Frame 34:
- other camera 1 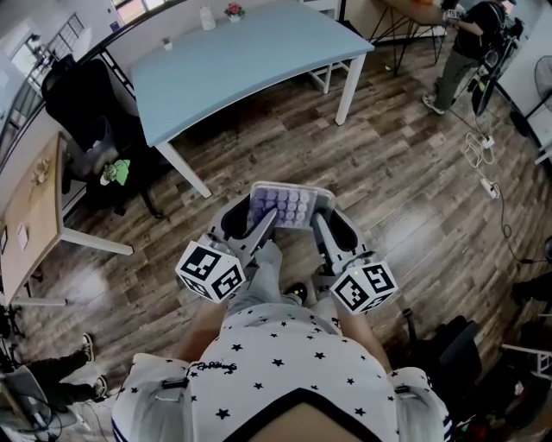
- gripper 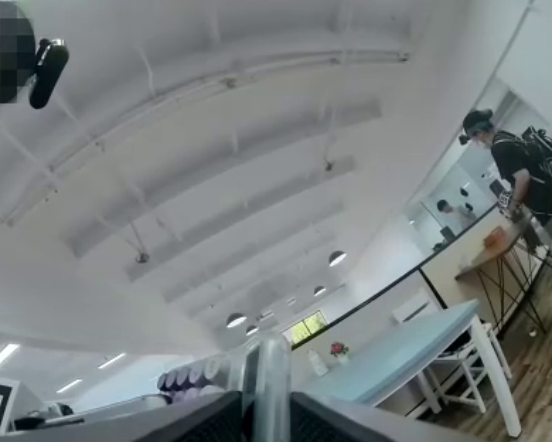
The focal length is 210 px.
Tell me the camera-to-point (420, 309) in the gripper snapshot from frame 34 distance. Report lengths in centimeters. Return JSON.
{"result_cm": 136}
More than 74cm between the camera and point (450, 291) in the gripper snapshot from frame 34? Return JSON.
{"result": true}
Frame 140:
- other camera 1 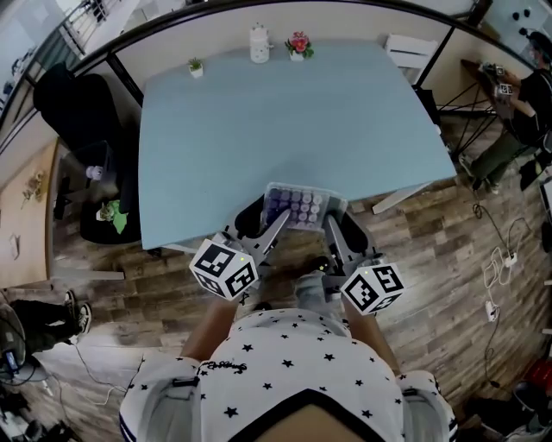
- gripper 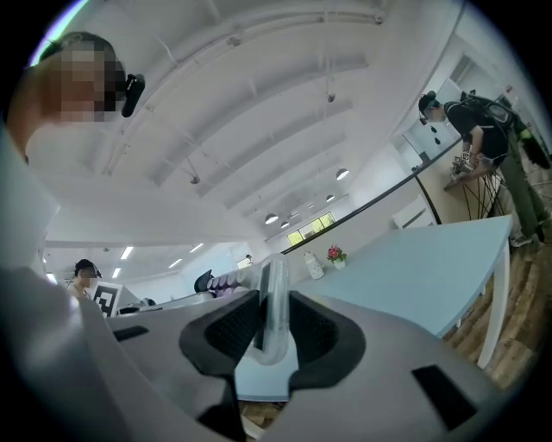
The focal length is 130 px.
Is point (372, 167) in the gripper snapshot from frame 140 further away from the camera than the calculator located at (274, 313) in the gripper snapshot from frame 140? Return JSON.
{"result": true}
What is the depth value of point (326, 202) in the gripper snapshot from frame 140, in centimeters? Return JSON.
{"result_cm": 661}
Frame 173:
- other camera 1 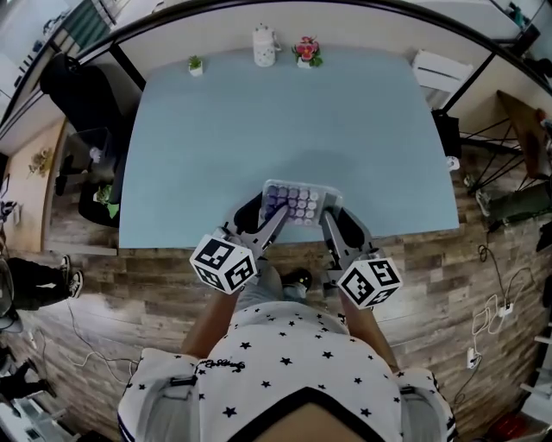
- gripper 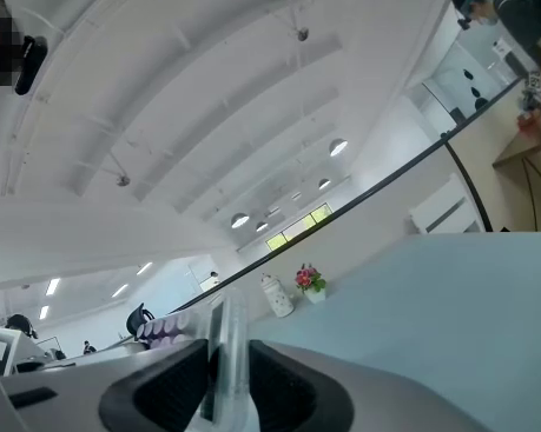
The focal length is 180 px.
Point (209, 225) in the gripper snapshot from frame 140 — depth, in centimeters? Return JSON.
{"result_cm": 379}
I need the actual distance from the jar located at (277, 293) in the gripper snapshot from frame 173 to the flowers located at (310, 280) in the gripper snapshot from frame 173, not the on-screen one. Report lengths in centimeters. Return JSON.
{"result_cm": 16}
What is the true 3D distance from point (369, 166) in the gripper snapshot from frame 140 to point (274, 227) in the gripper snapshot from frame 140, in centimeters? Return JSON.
{"result_cm": 527}
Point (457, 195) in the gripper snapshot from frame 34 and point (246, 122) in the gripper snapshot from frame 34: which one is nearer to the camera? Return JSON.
{"result": "point (246, 122) in the gripper snapshot from frame 34"}
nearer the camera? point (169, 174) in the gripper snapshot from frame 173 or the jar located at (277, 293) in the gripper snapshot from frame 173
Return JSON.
{"result": "jar located at (277, 293) in the gripper snapshot from frame 173"}
